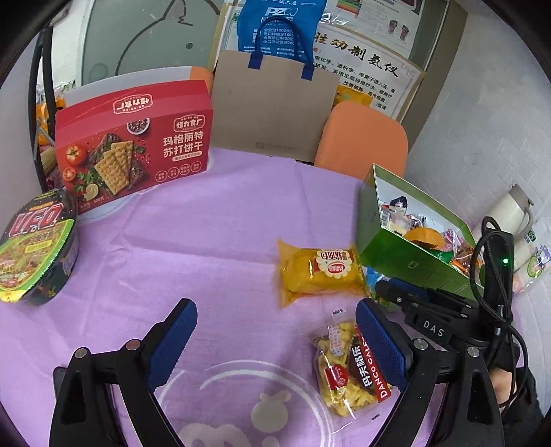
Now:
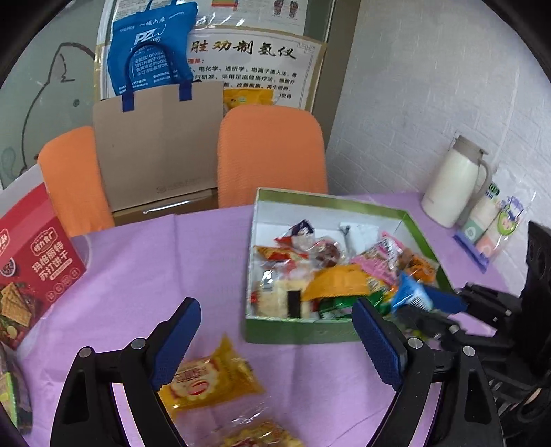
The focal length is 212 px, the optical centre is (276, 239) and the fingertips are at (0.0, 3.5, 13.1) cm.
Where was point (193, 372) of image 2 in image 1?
[336, 254]
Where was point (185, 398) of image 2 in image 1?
[324, 273]
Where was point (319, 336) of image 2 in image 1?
[409, 270]
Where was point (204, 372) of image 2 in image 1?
[343, 257]
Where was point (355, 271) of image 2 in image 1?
[437, 235]
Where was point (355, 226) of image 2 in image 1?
[429, 219]
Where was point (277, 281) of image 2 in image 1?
[389, 221]
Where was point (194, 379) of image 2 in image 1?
[335, 259]
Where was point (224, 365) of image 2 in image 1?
[356, 259]
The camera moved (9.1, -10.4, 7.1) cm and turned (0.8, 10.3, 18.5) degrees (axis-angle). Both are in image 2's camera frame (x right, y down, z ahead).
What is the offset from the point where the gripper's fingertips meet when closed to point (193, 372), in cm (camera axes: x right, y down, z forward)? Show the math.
Same point in image 1: (336, 254)
Lens distortion: too large to triangulate
Depth ≈ 14.0 cm
Right of the camera ≈ -6.8 cm
Down from the camera ≈ 11.0 cm
Offset = (right, down, depth) − fingertips = (-6.8, 11.0, 14.0) − (0.0, 3.5, 13.1) = (-6.8, 7.5, 0.9) cm
Between the fingers? no
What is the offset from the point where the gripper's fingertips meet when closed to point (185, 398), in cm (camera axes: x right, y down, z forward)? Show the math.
Same point in image 1: (324, 273)
Lens distortion: too large to triangulate
Depth ≈ 12.5 cm
Right of the camera ≈ -7.4 cm
Down from the camera ≈ 13.0 cm
Offset = (right, down, depth) − fingertips = (-7.4, 13.0, 12.5) − (0.0, 3.5, 13.1) = (-7.4, 9.5, -0.6) cm
Between the fingers? no
